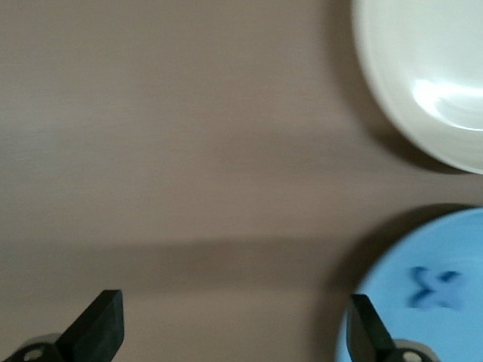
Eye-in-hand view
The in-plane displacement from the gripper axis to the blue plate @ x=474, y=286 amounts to 6.3 inches right and 1.2 inches down.
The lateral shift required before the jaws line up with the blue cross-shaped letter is 5.2 inches right.
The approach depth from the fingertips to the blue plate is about 3.9 inches.
